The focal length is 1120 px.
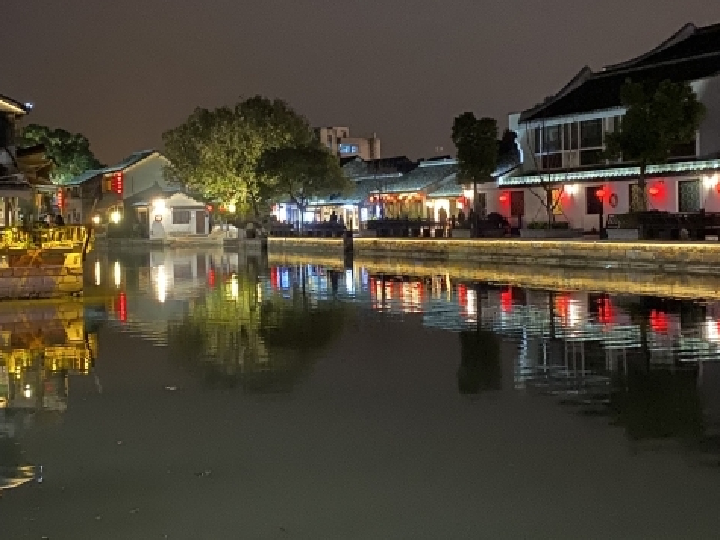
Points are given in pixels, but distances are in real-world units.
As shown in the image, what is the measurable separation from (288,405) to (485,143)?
36850 mm

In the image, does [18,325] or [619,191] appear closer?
[18,325]

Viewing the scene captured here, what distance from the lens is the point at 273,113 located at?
62.4m

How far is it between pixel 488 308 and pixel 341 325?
3.75 metres

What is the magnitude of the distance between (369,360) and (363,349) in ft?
4.01

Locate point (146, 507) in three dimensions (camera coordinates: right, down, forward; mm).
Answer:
(-1475, 1637, 7771)

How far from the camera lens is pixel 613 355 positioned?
14.8m

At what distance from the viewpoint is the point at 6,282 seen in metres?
26.8

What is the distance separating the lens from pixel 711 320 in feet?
62.2

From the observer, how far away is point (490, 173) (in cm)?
4821

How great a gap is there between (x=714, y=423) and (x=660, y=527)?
3.51 meters

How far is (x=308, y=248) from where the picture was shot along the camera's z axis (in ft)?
179

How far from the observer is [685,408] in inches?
433

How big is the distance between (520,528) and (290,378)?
23.4ft

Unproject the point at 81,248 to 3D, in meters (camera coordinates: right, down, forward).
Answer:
(-6.82, -0.54, 27.40)

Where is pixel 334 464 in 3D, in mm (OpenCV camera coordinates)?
(-205, 1561, 8996)

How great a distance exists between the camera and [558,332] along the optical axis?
1768 centimetres

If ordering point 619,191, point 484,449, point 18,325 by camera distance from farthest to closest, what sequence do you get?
point 619,191, point 18,325, point 484,449

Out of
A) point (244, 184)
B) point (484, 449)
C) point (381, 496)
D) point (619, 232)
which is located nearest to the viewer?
point (381, 496)

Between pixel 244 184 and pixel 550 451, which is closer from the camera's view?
pixel 550 451

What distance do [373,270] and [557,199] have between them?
12.1m

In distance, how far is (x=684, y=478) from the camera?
8.21 meters

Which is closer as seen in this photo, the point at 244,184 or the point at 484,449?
the point at 484,449
